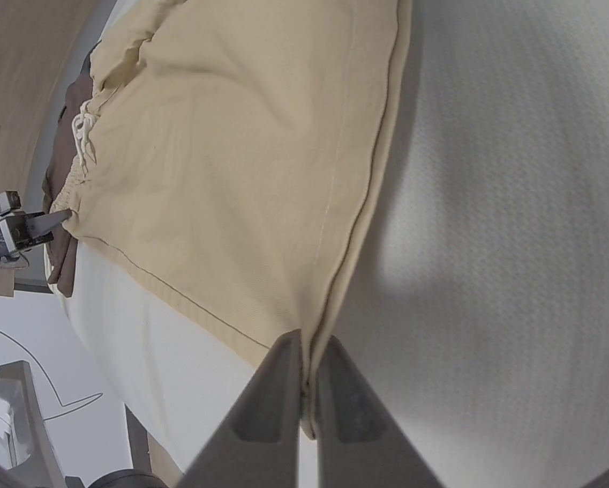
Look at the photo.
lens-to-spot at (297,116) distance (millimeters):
107
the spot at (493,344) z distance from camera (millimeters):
72
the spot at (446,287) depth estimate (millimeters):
82
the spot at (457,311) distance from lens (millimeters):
80
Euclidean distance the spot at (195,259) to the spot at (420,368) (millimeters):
120
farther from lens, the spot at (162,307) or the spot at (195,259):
spot at (162,307)
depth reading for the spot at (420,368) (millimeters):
85
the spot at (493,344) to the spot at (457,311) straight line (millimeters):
15
